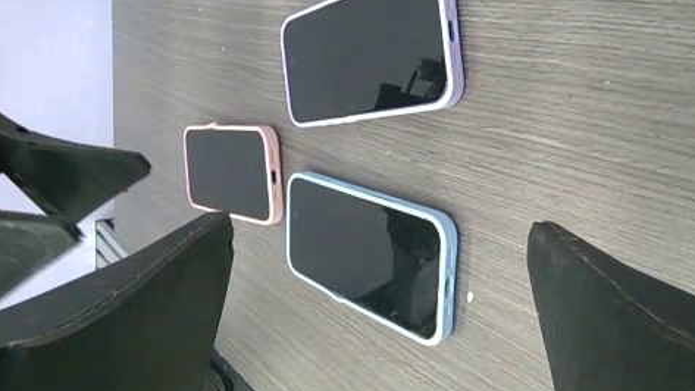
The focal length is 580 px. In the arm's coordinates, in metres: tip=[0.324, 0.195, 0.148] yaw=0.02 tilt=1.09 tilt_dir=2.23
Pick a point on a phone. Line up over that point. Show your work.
Phone: at (375, 52)
Where the gripper would land: (621, 189)
Error right in the picture ≈ -0.139 m
Error up in the picture ≈ 0.065 m
Picture right, in the arm's axes = (cos(yaw), sin(yaw)) = (cos(0.02), sin(0.02)) = (1.000, 0.020)
Picture up, in the arm's axes = (-sin(yaw), cos(yaw)) = (-0.020, 1.000)
Move = error right · picture right + error up · picture up = -0.139 · (1.000, 0.020) + 0.065 · (-0.020, 1.000) = (-0.140, 0.062) m
Goal = tip + move = (0.324, 0.195) + (-0.140, 0.062) = (0.184, 0.257) m
Length of the move = √((-0.140)² + 0.062²) = 0.153 m
Lined up before moving (within 0.02 m)? 0.153 ≥ 0.02, so no
